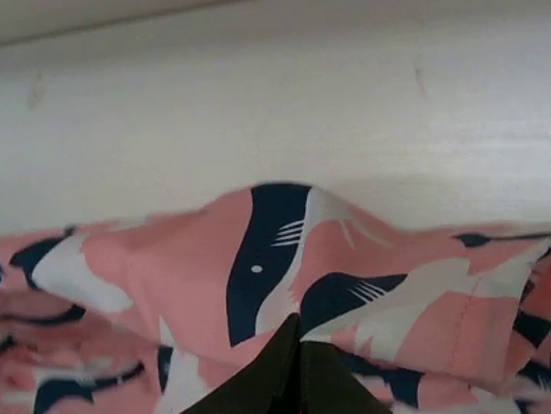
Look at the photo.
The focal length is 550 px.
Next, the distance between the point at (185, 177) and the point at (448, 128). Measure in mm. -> 202
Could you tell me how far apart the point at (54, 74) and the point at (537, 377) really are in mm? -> 463
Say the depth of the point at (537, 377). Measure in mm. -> 256
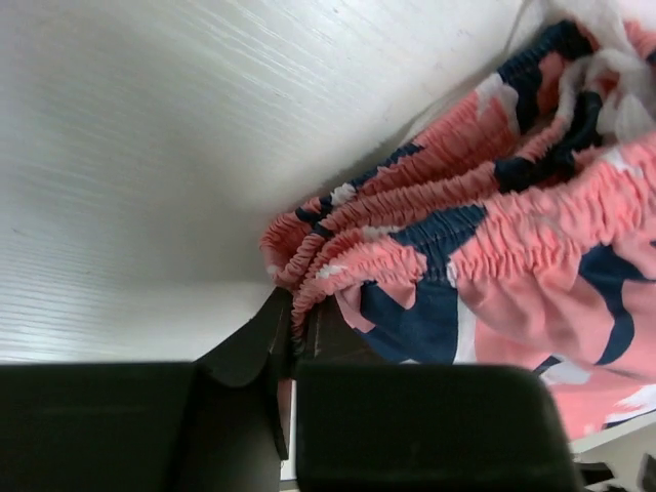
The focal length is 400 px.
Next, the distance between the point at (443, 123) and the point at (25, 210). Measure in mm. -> 129
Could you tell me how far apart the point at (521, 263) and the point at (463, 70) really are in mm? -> 62
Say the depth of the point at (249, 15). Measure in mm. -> 92
